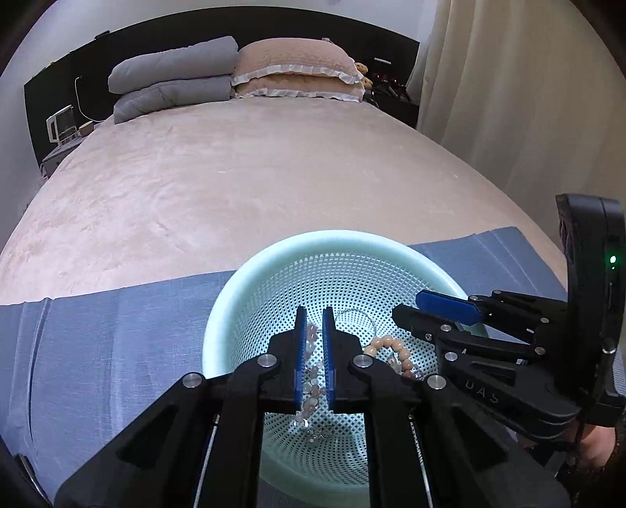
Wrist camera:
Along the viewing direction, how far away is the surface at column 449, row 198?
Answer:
44.9 cm.
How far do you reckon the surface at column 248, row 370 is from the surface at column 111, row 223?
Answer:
37.1 cm.
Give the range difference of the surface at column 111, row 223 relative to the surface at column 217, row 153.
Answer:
-17.6 cm.
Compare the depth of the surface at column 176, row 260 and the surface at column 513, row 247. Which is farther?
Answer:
The surface at column 513, row 247.
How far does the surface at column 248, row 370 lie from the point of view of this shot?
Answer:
7.0 cm.
